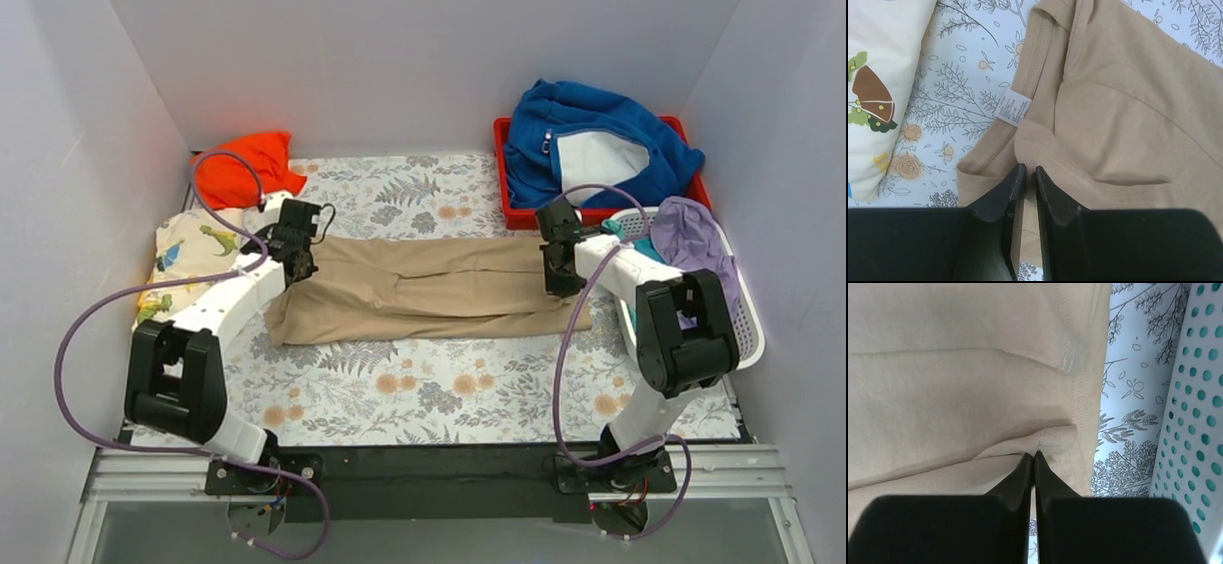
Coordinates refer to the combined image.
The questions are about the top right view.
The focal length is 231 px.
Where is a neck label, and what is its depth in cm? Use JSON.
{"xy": [1013, 108], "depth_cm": 22.6}
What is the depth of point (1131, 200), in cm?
22.8
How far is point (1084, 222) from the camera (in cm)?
3.4
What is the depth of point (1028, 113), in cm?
22.7
